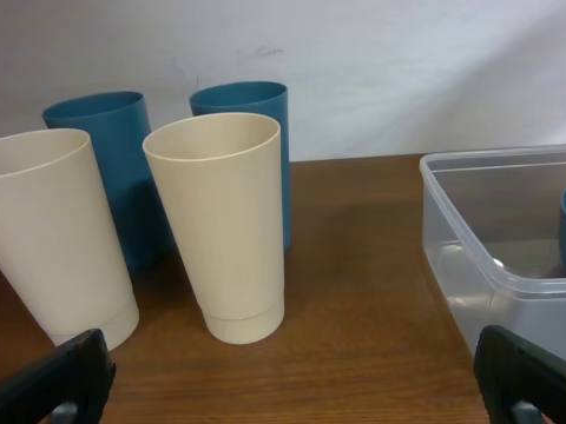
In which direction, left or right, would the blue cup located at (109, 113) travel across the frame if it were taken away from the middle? left
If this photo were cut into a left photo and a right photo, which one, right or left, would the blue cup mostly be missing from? right
